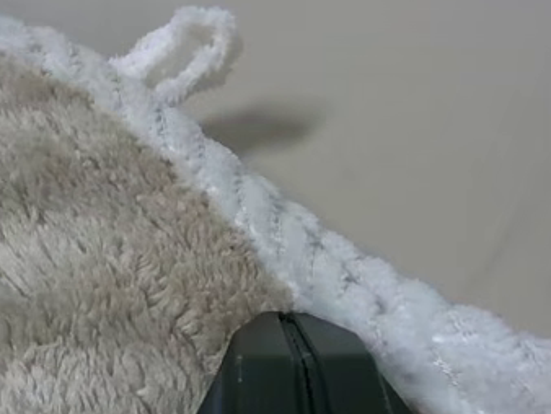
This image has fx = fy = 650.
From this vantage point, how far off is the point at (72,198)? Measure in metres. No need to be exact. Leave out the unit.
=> 0.10
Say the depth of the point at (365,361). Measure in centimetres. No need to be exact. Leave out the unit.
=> 8
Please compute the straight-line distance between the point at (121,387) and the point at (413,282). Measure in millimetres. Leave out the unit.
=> 48
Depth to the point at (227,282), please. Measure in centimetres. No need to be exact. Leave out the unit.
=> 10
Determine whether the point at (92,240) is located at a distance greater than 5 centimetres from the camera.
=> Yes.
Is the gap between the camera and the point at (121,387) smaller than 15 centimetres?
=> Yes.
